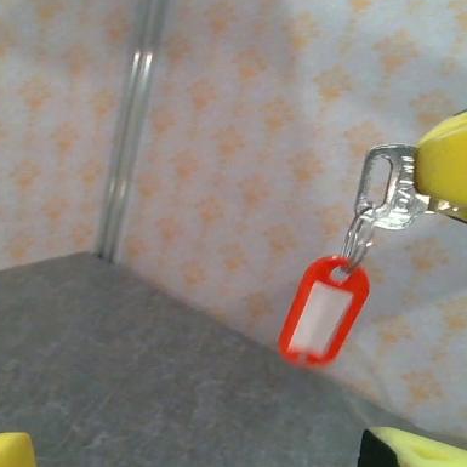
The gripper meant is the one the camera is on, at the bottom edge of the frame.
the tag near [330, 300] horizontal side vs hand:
Right.
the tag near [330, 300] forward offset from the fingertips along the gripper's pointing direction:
70 millimetres.
